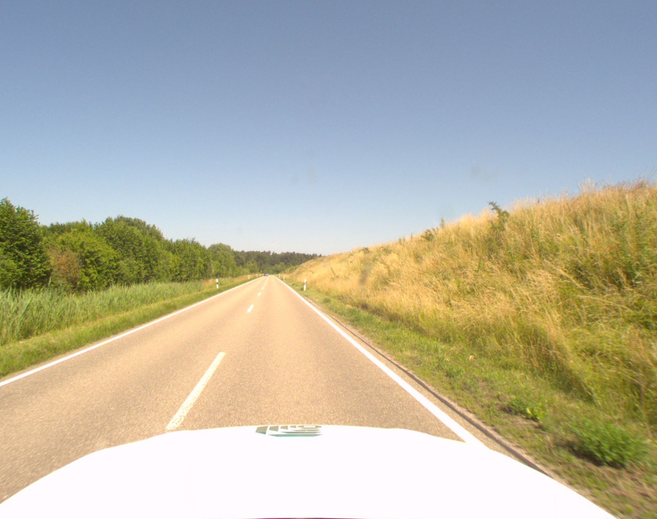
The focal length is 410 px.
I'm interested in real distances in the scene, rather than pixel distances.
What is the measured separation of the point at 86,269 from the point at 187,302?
1106 cm

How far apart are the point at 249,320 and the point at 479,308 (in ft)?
22.4

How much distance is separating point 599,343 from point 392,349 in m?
3.30

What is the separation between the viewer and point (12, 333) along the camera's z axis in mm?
9123

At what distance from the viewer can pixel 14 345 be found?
26.7ft

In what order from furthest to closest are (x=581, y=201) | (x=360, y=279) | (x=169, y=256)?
(x=169, y=256) → (x=360, y=279) → (x=581, y=201)

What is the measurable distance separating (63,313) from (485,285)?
1220 cm

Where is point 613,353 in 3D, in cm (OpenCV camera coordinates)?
(409, 137, 644)

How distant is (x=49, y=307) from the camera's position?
10611 mm

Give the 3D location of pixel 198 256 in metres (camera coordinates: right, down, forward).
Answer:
(-20.53, -0.36, 60.92)

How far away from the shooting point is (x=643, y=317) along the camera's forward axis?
7041 millimetres

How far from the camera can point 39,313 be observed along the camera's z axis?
993 cm

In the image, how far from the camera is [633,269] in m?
8.64

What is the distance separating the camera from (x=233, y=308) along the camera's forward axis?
17.4 m

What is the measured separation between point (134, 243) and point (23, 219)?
48.1 feet

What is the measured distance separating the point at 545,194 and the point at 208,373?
1624 centimetres

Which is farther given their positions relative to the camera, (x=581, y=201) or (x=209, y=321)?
(x=581, y=201)

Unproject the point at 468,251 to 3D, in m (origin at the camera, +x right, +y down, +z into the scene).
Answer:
(5.16, -0.26, 16.20)

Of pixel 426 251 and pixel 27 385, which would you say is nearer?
pixel 27 385

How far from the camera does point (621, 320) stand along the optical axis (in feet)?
24.3

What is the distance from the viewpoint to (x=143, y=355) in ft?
23.9

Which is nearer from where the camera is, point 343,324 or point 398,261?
point 343,324

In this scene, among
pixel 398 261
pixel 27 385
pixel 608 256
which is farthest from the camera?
pixel 398 261
